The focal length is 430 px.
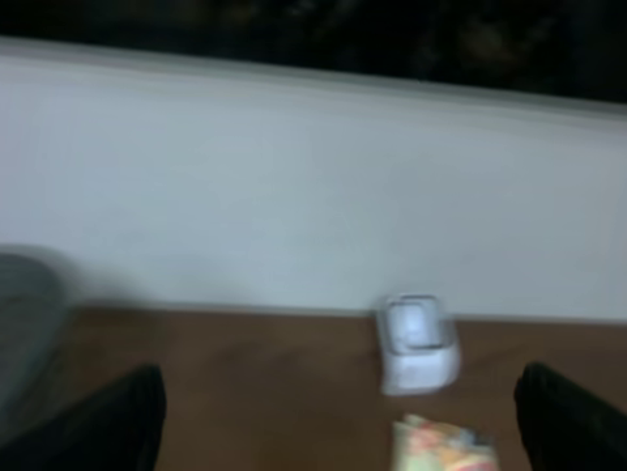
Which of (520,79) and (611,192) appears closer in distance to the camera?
(520,79)

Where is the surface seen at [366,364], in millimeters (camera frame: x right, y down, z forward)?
(81, 195, 641)

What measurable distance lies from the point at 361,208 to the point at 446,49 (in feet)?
0.768

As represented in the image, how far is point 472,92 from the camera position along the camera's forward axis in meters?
0.522

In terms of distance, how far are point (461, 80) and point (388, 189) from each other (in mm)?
168

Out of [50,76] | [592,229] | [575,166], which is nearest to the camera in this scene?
[50,76]

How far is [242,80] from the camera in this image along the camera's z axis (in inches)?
19.87

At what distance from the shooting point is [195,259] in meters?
0.662

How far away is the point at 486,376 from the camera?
642mm

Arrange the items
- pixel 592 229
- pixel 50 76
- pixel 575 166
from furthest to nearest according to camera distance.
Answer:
pixel 592 229 → pixel 575 166 → pixel 50 76

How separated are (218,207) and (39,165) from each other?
23.1 centimetres

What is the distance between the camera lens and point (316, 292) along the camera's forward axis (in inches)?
27.85

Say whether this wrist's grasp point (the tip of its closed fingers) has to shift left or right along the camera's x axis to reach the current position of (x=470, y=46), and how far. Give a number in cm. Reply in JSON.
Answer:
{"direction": "right", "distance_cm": 18.4}

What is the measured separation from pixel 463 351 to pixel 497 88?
40.4 centimetres

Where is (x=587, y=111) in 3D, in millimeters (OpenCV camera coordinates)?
(358, -161, 530)

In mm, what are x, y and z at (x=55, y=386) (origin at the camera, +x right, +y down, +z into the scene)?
(-218, 128, 370)

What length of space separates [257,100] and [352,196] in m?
0.182

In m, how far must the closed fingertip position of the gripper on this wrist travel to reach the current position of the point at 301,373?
0.550

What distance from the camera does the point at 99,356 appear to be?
61.2 centimetres

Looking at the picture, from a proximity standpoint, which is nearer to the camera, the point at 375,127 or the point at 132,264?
the point at 375,127

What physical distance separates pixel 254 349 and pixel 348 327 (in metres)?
0.156

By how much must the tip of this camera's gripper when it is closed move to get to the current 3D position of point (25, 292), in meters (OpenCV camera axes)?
(-0.251, 0.015, 0.280)

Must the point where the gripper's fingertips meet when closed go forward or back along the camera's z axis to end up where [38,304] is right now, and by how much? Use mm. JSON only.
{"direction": "forward", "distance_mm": 285}

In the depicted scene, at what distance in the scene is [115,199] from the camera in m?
0.597

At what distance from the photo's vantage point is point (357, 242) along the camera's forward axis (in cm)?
64.7

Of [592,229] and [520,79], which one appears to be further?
[592,229]

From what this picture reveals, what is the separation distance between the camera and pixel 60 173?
57.4 centimetres
